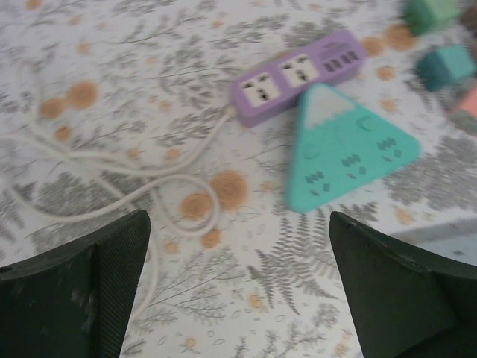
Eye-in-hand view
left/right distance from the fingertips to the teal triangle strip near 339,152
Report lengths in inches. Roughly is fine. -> right 4 inches
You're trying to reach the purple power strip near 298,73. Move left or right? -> right
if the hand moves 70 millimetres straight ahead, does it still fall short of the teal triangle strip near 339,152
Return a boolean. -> true
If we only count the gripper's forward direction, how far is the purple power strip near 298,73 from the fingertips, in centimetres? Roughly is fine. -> 22 centimetres
